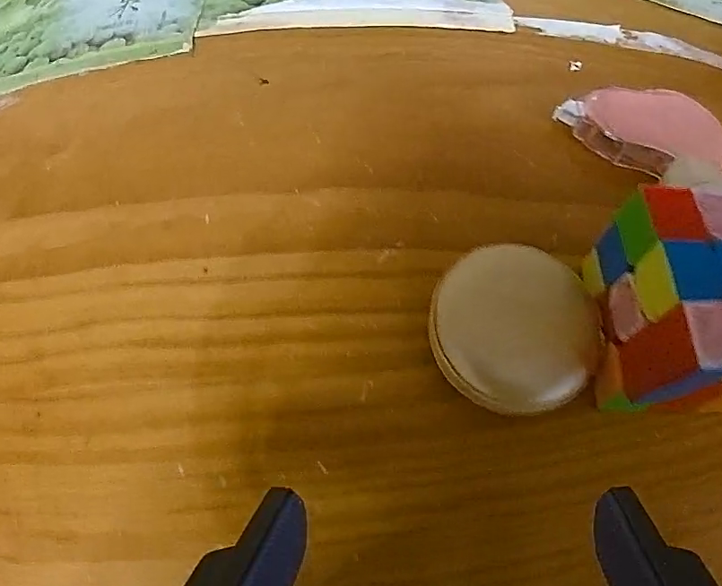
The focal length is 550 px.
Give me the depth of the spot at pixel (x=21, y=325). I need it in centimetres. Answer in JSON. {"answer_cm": 17.0}
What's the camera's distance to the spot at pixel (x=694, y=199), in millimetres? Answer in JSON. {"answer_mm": 133}
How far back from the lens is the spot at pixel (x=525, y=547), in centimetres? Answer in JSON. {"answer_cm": 14.2}
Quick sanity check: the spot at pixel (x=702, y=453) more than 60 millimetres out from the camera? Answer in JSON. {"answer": true}
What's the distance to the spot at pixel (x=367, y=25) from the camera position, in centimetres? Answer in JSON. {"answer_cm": 23.6}
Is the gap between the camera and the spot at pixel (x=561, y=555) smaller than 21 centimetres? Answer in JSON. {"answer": true}
